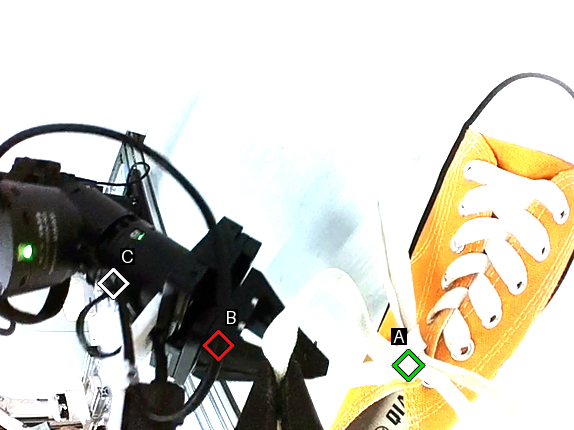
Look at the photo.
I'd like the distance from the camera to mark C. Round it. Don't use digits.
Sixteen centimetres
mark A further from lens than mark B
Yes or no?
No
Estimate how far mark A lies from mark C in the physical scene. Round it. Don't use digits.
Fifteen centimetres
